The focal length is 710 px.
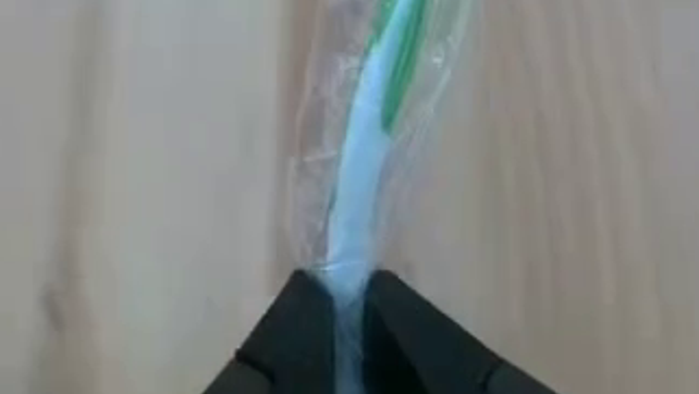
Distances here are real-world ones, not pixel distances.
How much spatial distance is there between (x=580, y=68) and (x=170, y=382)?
117 mm

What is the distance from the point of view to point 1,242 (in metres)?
0.14

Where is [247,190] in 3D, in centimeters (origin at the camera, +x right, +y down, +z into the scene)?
(-2.2, -0.1, 15.1)

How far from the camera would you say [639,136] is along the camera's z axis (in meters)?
0.17

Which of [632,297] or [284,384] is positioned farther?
[632,297]

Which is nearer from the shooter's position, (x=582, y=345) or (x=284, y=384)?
(x=284, y=384)

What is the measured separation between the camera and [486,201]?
0.16m

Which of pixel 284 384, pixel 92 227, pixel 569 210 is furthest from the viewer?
pixel 569 210

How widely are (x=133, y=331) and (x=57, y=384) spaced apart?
1.8 centimetres

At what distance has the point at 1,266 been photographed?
0.14m

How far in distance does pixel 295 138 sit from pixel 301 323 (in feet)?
0.25

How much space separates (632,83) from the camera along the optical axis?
17.4 cm

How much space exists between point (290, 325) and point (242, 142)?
75 mm

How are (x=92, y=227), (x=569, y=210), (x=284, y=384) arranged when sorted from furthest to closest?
(x=569, y=210) > (x=92, y=227) > (x=284, y=384)

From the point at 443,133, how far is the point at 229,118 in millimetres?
48

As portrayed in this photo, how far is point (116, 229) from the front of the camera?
0.14 meters

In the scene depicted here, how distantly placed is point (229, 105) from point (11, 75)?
4.8 centimetres

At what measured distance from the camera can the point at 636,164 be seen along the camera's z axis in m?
0.17

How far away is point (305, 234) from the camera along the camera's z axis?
0.15 meters

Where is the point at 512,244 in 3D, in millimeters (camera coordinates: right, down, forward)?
(35, 10, 159)

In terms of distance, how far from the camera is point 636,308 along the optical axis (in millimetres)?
160

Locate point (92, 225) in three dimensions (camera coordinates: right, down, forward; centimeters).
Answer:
(-5.4, 0.6, 14.3)
